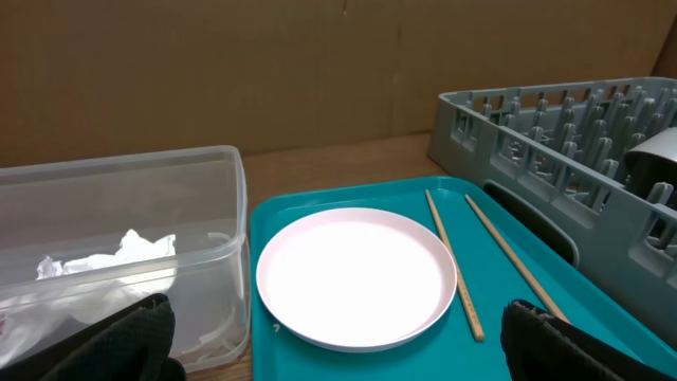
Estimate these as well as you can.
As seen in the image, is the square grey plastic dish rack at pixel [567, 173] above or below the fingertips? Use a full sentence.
In the image, the square grey plastic dish rack at pixel [567, 173] is above the fingertips.
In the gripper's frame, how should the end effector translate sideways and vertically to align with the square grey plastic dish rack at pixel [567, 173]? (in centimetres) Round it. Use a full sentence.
The sideways and vertical offset from the gripper's axis to the square grey plastic dish rack at pixel [567, 173] is 23 centimetres to the right and 6 centimetres down.
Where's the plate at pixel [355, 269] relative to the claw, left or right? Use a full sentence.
In this image, the plate at pixel [355, 269] sits on the gripper's right.
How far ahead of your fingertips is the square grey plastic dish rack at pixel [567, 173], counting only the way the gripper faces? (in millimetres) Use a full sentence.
In the gripper's forward direction, the gap from the tips to the square grey plastic dish rack at pixel [567, 173] measures 247 millimetres.
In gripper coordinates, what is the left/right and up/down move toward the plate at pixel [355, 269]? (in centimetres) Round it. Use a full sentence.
The alignment correction needed for the plate at pixel [355, 269] in the gripper's own frame is 2 centimetres to the right and 15 centimetres down.
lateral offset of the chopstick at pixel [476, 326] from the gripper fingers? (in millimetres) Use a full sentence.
To be in line with the chopstick at pixel [476, 326], the fingertips should slide 114 millimetres to the right.
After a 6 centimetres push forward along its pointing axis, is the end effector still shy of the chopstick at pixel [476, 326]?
Yes.
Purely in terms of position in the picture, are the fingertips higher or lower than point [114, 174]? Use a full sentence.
The fingertips are lower in the picture.
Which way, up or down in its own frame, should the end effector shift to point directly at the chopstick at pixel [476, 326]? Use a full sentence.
To aim directly at the chopstick at pixel [476, 326], the end effector must shift, in its own frame, down.
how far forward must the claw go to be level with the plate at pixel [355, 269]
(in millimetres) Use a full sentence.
The fingertips would come level with the plate at pixel [355, 269] after a forward move of 204 millimetres.
